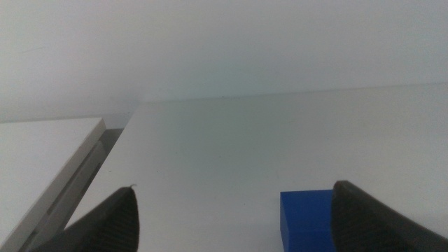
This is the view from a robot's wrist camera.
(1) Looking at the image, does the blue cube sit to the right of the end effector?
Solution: Yes.
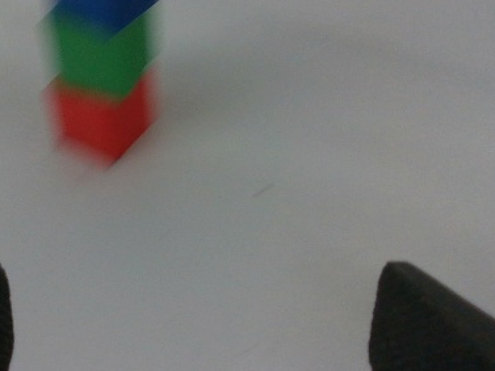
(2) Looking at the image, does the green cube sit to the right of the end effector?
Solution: No.
